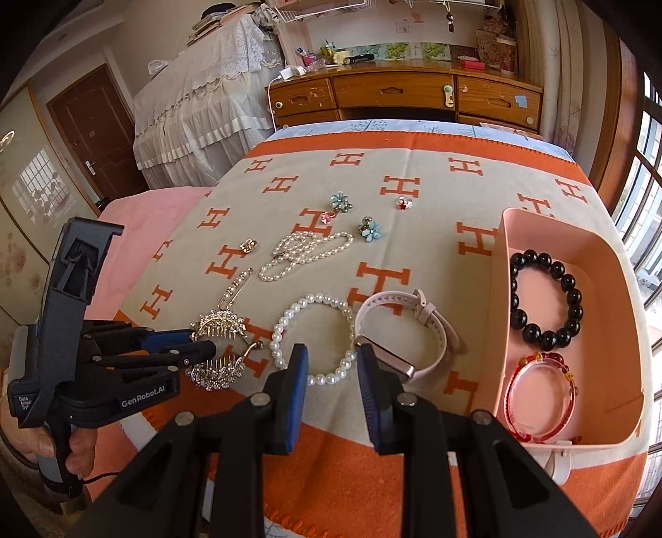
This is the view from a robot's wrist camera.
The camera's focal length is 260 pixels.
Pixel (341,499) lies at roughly 11.6 centimetres from the camera.
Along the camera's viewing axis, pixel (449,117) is 74.1 centimetres out.
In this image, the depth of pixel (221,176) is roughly 137.5 centimetres.
